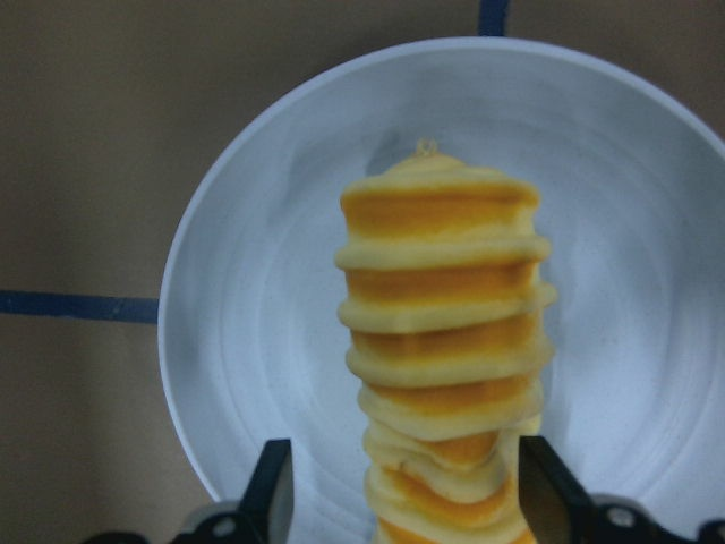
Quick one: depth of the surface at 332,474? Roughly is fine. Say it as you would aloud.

Twenty-one centimetres.

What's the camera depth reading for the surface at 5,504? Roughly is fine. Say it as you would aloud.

Twenty-four centimetres.

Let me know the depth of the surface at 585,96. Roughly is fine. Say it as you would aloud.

Fifteen centimetres.

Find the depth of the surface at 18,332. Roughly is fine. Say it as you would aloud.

Twenty-two centimetres.

